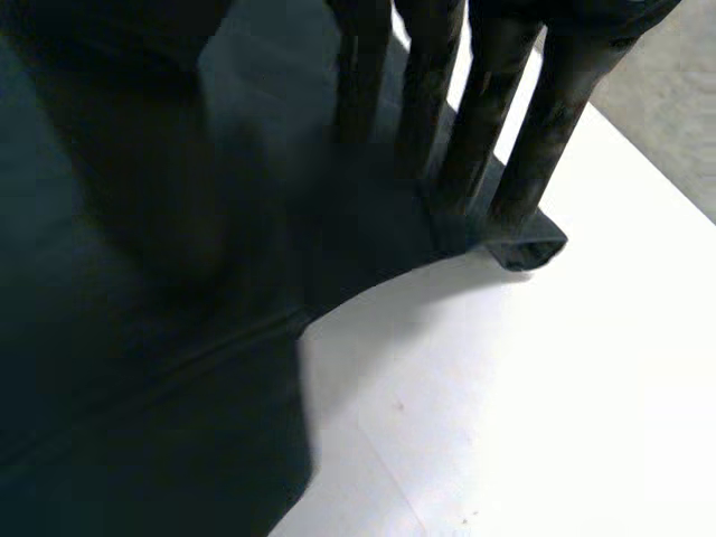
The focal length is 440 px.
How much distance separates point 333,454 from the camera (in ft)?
0.560

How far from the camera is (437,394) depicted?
0.669ft

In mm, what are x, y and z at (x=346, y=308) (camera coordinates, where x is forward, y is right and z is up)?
(208, -4, -20)

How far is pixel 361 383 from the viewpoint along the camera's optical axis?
19.2 cm

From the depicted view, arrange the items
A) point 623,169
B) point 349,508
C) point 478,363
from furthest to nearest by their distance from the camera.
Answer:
point 623,169 → point 478,363 → point 349,508

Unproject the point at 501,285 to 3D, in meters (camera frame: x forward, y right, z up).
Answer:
(0.262, 0.088, -0.012)

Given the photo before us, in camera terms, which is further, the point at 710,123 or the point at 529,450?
the point at 710,123

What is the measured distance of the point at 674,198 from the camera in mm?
495

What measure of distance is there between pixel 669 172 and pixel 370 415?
1.755 feet

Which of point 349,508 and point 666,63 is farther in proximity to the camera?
point 666,63

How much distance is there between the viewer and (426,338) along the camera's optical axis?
218 millimetres

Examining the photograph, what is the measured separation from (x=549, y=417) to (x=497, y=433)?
0.039m

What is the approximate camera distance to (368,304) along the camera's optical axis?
0.213m

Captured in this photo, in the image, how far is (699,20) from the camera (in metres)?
0.469

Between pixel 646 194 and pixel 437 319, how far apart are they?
14.80 inches

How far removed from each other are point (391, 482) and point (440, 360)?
64 mm

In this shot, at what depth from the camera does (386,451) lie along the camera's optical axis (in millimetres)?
179

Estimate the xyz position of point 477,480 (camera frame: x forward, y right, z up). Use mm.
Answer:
(188, 53, -93)

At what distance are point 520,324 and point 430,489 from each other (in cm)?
11.6

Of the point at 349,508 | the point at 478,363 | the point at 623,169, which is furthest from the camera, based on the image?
the point at 623,169

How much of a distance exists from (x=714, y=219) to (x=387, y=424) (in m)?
0.530

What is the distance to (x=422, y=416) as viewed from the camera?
0.638 feet

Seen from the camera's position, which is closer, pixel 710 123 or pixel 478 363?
pixel 478 363
